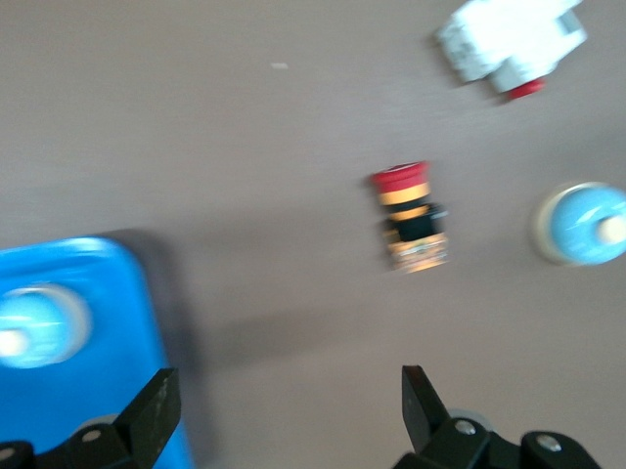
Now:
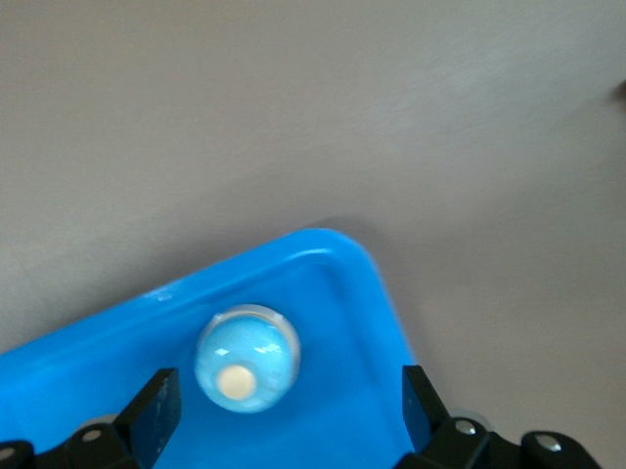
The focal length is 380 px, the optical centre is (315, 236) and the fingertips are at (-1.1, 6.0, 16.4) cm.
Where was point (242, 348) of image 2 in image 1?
[20, 318]
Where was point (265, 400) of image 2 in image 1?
[33, 360]
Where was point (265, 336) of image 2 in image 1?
[45, 312]
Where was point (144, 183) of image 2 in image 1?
out of view
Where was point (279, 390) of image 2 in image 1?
[49, 355]
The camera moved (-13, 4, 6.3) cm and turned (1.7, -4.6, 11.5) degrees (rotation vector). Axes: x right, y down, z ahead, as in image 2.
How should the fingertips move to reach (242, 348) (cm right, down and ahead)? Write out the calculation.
Match in image 1: (20, 318)
Lens distortion: small
Corrected for the turn = (20, 318) rotated by (-1.7, 4.6, -11.5) degrees = (85, 377)
Disparity in x = 85 − 242 = -157 px
Pixels from centre = 85 − 315 = -230 px
Depth = (focal length × move right − pixels from centre × move ahead) / disparity = (380 × (-13) − (-230) × 6.3) / (-157) = (-4940 − (-1449)) / (-157) = -3491 / (-157) = 22.2 cm
Right of the camera = (x − centre x) × depth / focal length = (242 − 315) × 22.2 / 380 = -4.3 cm
Down from the camera = (y − centre y) × depth / focal length = (348 − 236) × 22.2 / 380 = 6.5 cm
From the fingertips = (right, down, depth) − fingertips = (-4.3, 6.5, 22.2) − (-1.1, 6.0, 16.4) = (-3.2, 0.5, 5.8) cm
If I closed now, would that point be between the fingertips? no
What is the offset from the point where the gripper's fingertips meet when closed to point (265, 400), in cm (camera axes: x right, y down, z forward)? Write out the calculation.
Match in image 1: (33, 360)
Lens distortion: small
Corrected for the turn = (33, 360) rotated by (-1.7, 4.6, -11.5) degrees = (104, 415)
Disparity in x = 104 − 265 = -161 px
Pixels from centre = 104 − 315 = -211 px
Depth = (focal length × move right − pixels from centre × move ahead) / disparity = (380 × (-13) − (-211) × 6.3) / (-161) = (-4940 − (-1329.3)) / (-161) = -3610.7 / (-161) = 22.4 cm
Right of the camera = (x − centre x) × depth / focal length = (265 − 315) × 22.4 / 380 = -2.9 cm
Down from the camera = (y − centre y) × depth / focal length = (400 − 236) × 22.4 / 380 = 9.7 cm
From the fingertips = (right, down, depth) − fingertips = (-2.9, 9.7, 22.4) − (-1.1, 6.0, 16.4) = (-1.8, 3.7, 6.0) cm
If I closed now, would that point be between the fingertips? no
